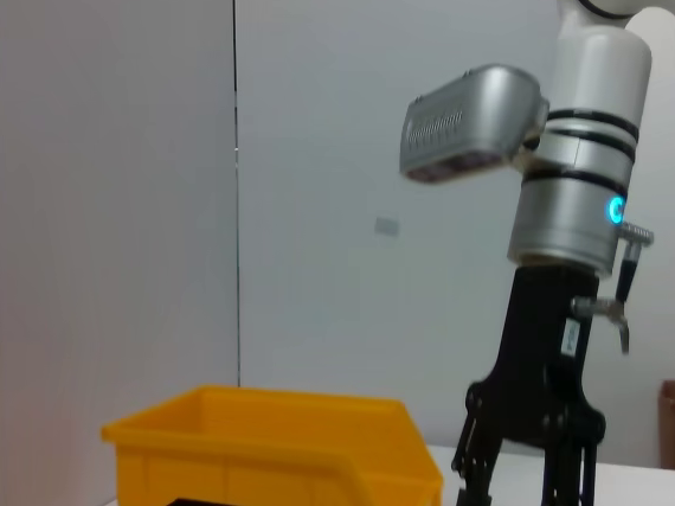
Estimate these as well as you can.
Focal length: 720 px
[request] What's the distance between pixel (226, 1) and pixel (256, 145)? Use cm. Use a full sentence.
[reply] As the crow flies, pixel (226, 1) to pixel (256, 145) is 18.2 cm.
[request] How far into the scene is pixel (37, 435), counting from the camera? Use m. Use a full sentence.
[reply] Pixel (37, 435) is at a depth of 0.607 m.
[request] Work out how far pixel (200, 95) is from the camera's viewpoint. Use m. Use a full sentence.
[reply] The depth of pixel (200, 95) is 0.855 m.
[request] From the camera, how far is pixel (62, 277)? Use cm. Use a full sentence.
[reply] The depth of pixel (62, 277) is 63.4 cm.
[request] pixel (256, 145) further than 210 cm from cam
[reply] no
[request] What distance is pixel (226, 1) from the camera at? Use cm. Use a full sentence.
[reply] From where the picture was taken, pixel (226, 1) is about 91.5 cm away.
